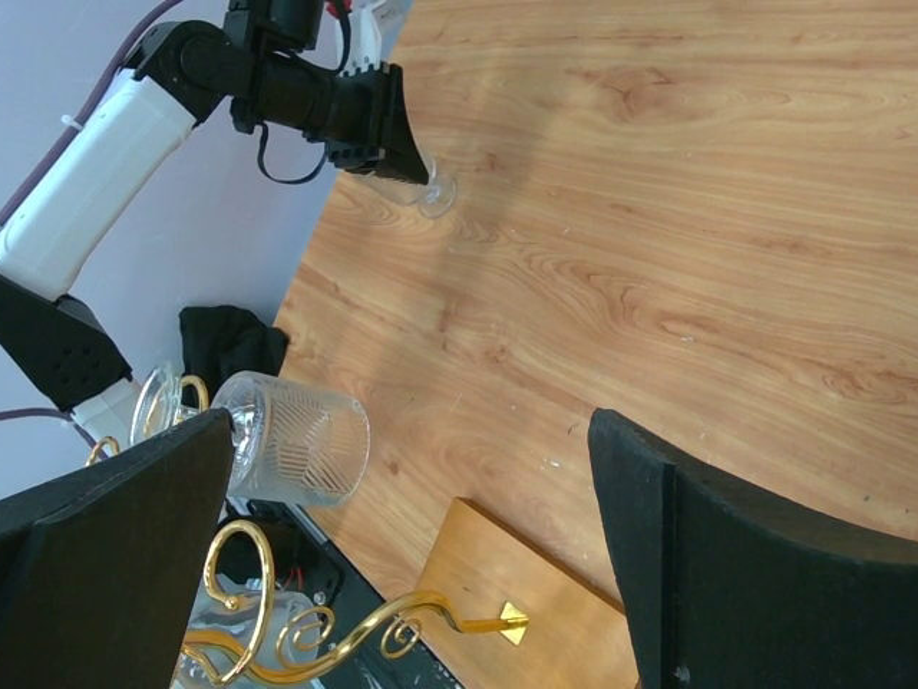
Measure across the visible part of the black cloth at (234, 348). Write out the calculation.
True size ~ 14.5 cm
Opposite edges: (182, 351), (287, 346)
Size in the image = sqrt((287 - 182)**2 + (351 - 346)**2) = 105 px
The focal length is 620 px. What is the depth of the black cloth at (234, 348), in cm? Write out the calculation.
Depth = focal length * true size / size in the image = 620 * 14.5 / 105 = 85.6 cm
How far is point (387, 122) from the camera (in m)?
0.579
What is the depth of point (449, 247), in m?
0.693
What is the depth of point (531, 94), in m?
0.667
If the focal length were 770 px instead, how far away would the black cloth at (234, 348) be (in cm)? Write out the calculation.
Depth = focal length * true size / size in the image = 770 * 14.5 / 105 = 106.3 cm
